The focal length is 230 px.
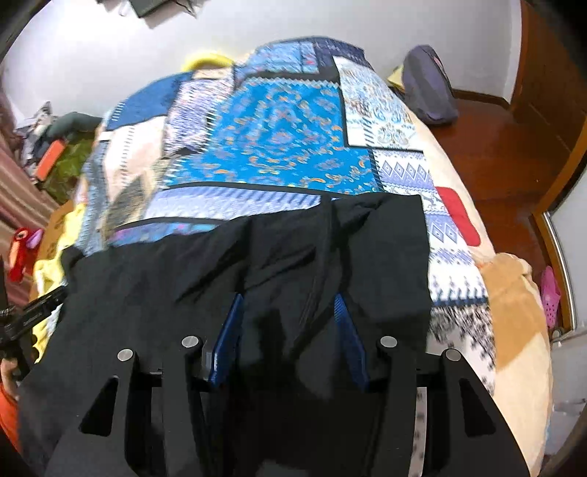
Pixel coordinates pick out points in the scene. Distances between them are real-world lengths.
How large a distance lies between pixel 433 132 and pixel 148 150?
118.1 centimetres

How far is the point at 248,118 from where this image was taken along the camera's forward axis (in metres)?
0.320

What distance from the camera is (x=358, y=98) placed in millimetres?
317

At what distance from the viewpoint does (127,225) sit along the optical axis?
0.226 m

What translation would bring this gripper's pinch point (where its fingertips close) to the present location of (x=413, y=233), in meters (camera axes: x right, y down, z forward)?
(0.106, -0.045, 0.039)

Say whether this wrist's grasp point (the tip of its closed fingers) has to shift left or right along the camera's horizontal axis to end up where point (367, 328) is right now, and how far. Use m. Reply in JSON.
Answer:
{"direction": "right", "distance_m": 0.031}

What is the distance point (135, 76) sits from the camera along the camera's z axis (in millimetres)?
831

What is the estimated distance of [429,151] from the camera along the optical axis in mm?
288

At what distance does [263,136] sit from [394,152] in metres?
0.198

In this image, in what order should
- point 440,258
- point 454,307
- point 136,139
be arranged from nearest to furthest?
point 454,307 < point 440,258 < point 136,139

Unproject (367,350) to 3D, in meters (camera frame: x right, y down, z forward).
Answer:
(0.029, 0.038, 0.069)

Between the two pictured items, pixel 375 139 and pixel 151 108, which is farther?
pixel 151 108

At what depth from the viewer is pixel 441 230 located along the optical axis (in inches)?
7.78

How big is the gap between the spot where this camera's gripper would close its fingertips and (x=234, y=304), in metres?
0.042

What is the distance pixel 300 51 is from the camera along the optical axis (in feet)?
1.201

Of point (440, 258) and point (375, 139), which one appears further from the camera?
point (375, 139)

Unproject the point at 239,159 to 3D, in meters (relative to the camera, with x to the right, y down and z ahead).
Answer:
(-0.057, -0.104, 0.265)

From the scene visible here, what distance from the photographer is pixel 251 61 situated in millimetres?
368

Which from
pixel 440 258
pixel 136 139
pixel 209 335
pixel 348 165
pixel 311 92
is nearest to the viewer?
pixel 209 335

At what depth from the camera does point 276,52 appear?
1.204 ft

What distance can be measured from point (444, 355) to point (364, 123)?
1.125 feet

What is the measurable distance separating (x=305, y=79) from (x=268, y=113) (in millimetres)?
108

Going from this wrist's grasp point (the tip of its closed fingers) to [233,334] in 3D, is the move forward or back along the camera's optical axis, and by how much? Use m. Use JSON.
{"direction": "back", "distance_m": 0.042}

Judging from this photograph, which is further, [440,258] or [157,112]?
[157,112]

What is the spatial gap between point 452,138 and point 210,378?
4.166ft

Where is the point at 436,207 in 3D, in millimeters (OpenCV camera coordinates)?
(182, -43, 227)
